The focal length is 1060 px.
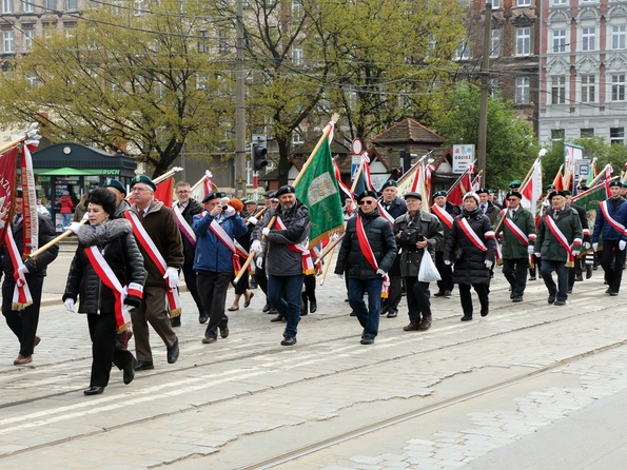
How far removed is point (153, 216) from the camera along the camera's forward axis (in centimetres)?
1005

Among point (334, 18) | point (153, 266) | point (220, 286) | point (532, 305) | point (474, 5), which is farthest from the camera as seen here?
point (474, 5)

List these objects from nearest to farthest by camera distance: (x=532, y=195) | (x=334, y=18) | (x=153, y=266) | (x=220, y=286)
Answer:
(x=153, y=266), (x=220, y=286), (x=532, y=195), (x=334, y=18)

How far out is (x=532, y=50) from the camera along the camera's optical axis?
73.3 meters

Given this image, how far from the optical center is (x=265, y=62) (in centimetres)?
4474

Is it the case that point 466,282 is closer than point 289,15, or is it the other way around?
point 466,282

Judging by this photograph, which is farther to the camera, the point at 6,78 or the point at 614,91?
the point at 614,91

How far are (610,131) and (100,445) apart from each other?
68.7m

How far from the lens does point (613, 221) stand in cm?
1768

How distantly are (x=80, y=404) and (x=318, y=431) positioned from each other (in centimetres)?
209

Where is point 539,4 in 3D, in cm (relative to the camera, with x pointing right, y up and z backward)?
(1555, 1588, -7303)

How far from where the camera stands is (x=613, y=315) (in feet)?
47.7

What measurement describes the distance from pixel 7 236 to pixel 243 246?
19.1ft

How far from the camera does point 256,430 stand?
7.28 meters

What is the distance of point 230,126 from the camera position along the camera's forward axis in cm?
4692

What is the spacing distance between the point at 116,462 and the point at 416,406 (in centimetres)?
270

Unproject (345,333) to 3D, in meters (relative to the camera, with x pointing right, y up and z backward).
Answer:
(0.38, -1.19, -12.79)

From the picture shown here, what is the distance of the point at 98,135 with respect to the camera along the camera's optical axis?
44.8 meters

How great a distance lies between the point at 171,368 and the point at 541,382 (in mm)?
3422

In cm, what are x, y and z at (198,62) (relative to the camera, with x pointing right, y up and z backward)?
(-479, 719, -4433)

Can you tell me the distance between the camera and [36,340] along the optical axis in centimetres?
1087

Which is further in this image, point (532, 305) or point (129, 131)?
point (129, 131)

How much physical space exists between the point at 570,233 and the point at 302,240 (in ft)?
19.7
